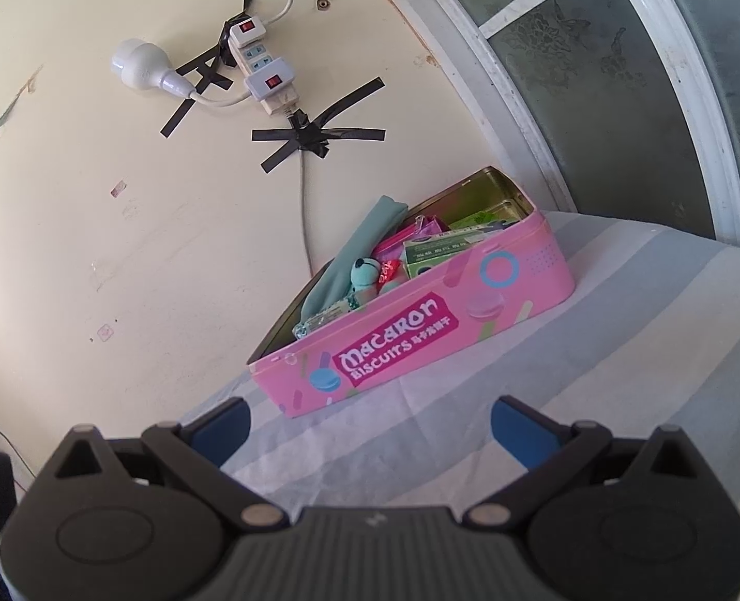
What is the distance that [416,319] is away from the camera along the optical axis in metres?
0.29

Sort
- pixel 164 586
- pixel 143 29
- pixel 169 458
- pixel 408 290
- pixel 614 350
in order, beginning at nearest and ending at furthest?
1. pixel 164 586
2. pixel 169 458
3. pixel 614 350
4. pixel 408 290
5. pixel 143 29

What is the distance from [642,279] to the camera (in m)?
0.23

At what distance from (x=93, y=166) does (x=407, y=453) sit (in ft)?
2.16

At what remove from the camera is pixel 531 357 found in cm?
24.2

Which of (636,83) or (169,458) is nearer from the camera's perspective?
(169,458)

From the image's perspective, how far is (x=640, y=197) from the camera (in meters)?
0.40

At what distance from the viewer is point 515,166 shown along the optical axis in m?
0.58

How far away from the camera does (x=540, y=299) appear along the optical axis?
0.879ft

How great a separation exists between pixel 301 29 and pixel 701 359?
661 mm

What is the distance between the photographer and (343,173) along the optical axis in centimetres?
58.3

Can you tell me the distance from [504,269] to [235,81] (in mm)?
517

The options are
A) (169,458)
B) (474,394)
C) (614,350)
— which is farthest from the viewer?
(474,394)

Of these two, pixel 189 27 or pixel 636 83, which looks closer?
pixel 636 83

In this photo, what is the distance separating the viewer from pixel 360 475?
24.3 centimetres

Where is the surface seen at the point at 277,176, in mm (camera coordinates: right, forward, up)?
(-144, 569, 194)

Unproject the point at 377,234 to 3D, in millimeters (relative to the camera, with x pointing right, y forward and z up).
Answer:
(9, 470, 82)

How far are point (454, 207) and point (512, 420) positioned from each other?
470mm

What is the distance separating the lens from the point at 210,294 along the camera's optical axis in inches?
23.67

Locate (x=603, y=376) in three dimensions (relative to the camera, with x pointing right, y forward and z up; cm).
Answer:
(13.4, 18.9, -4.3)

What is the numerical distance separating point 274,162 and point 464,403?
473 millimetres

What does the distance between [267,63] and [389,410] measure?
20.09 inches
